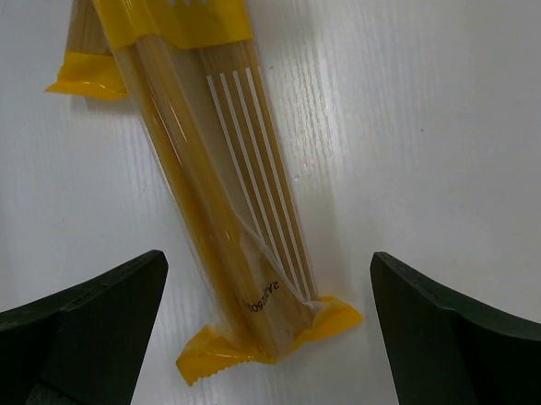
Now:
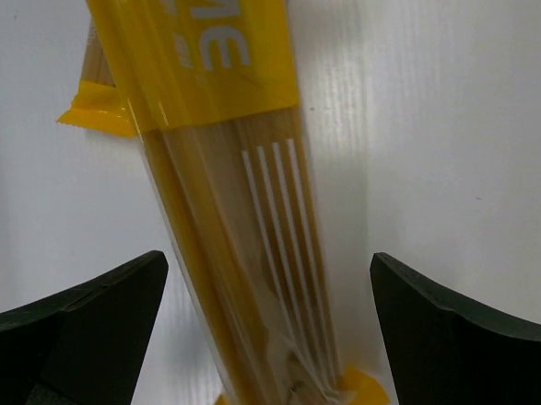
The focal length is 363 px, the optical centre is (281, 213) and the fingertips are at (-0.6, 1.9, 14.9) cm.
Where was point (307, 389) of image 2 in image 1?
[282, 290]
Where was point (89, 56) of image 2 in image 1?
[73, 29]
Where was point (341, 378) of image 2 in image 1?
[315, 296]
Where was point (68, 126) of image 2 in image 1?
[55, 96]
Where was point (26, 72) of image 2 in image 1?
[14, 57]
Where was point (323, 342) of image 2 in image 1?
[294, 257]
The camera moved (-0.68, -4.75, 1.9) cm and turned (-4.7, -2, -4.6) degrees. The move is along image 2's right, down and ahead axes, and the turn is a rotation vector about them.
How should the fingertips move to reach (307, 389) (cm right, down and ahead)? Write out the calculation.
Same point in image 1: (282, 290)
Lens distortion: small
With the camera's turn undone = (282, 290) rotated by (4.7, 2, 4.6) degrees = (290, 260)
Shift in y = 260 − 389 = -129 px
Pixels from centre = 260 − 213 = 47 px
Depth = (focal length × move down − pixels from centre × move ahead) ÷ shift = (363 × (-4.75) − 47 × 1.9) ÷ (-129) = (-1724.25 − 89.3) ÷ (-129) = -1813.55 ÷ (-129) = 14.1 cm
Right of the camera = (x − centre x) × depth ÷ focal length = (307 − 281) × 14.1 ÷ 363 = 1.0 cm
Down from the camera = (y − centre y) × depth ÷ focal length = (389 − 213) × 14.1 ÷ 363 = 6.8 cm
From the fingertips = (right, down, depth) − fingertips = (1.0, 6.8, 14.1) − (-0.6, 1.9, 14.9) = (1.6, 4.9, -0.8) cm
Is that point where the fingertips would close? no
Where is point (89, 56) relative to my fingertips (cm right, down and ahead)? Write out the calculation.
Same point in image 1: (73, 29)
Lens distortion: small
With the camera's turn undone = (73, 29) rotated by (4.7, 2, 4.6) degrees = (97, -23)
Shift in y = -23 − 56 = -79 px
Pixels from centre = -23 − 213 = -236 px
Depth = (focal length × move down − pixels from centre × move ahead) ÷ shift = (363 × (-4.75) − (-236) × 1.9) ÷ (-79) = (-1724.25 − (-448.4)) ÷ (-79) = -1275.85 ÷ (-79) = 16.1 cm
Right of the camera ≈ -8.6 cm
Down from the camera ≈ -7.1 cm
From the fingertips = (right, down, depth) − fingertips = (-8.6, -7.1, 16.1) − (-0.6, 1.9, 14.9) = (-8.0, -9.0, 1.2) cm
Is that point where the fingertips would close? no
